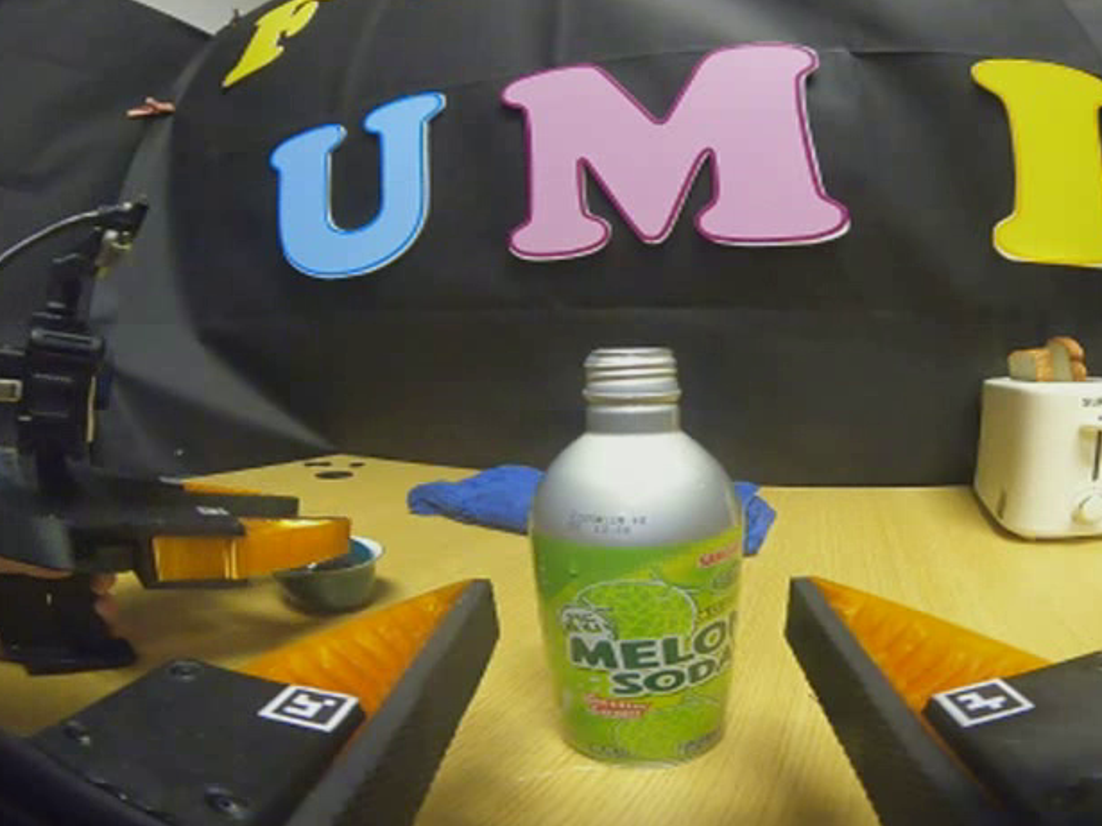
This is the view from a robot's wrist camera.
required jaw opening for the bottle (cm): 5.9
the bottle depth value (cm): 14.3
